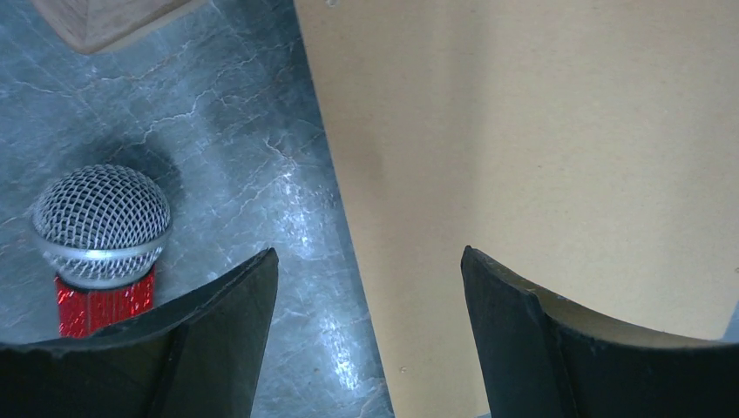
[INFO] finger-to-thin brown backing board at (x=532, y=119) gap: 4 inches
